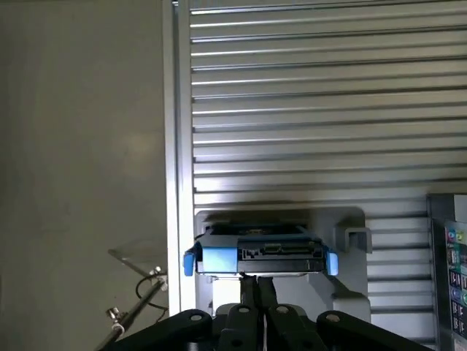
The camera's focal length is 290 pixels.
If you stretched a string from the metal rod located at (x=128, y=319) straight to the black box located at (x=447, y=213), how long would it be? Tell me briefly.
Somewhere around 57.3 cm.

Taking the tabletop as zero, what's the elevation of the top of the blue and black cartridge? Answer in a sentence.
Its top is 16.5 cm up.

